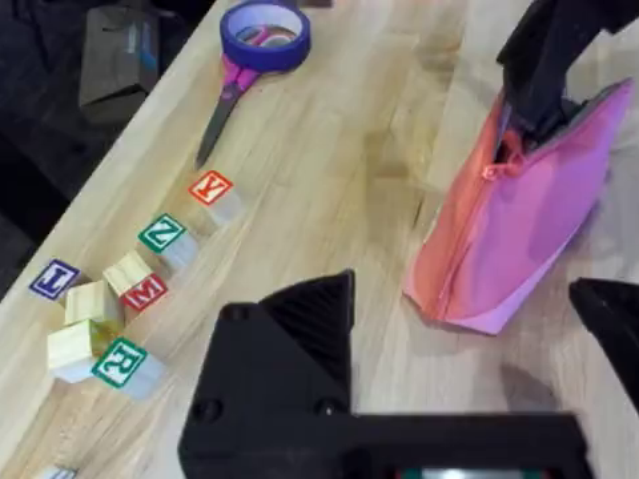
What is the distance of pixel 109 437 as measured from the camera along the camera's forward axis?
34.4 cm

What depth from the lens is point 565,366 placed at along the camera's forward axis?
31.8 cm

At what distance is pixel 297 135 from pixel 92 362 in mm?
265

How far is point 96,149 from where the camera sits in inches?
72.52

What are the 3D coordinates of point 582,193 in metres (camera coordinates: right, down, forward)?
(0.185, -0.032, 0.329)

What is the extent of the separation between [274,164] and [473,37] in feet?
0.865

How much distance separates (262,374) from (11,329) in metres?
0.360

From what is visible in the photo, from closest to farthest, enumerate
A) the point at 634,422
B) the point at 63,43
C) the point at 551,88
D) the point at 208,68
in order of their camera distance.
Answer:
the point at 551,88 → the point at 634,422 → the point at 208,68 → the point at 63,43

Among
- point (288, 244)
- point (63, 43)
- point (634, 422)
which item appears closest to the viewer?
point (634, 422)

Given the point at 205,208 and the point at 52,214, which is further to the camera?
the point at 52,214

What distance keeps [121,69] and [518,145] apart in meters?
1.906

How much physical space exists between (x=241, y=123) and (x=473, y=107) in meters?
0.231

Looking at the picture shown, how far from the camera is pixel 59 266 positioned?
0.393 m

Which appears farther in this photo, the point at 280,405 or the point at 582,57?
the point at 582,57

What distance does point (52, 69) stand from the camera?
2153 mm

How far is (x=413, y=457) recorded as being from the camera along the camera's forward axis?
9.7 centimetres

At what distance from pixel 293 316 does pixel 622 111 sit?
0.306 meters

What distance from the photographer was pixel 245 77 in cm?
52.2

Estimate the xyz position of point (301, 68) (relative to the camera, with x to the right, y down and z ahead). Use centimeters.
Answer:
(-1.9, -18.6, 53.3)

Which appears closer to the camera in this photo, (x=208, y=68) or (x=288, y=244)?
(x=288, y=244)

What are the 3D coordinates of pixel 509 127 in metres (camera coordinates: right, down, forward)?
(0.122, -0.072, 0.305)

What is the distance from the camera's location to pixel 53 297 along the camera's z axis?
1.246 ft

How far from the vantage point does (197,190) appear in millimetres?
415
